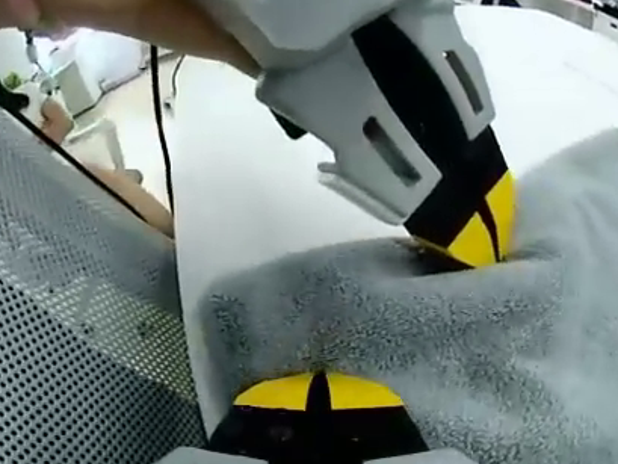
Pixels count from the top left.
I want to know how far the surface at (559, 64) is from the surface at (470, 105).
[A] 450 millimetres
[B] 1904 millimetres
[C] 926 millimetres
[A] 450 millimetres
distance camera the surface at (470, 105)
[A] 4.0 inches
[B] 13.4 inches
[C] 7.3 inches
[A] 4.0 inches
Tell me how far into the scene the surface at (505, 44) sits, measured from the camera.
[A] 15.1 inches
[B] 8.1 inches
[A] 15.1 inches
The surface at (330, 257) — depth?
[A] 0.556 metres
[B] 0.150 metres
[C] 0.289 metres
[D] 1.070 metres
[B] 0.150 metres
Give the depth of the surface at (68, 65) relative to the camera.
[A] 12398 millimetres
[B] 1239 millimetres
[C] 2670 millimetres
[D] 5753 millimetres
[C] 2670 millimetres
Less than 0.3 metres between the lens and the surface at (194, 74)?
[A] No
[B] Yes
[A] No
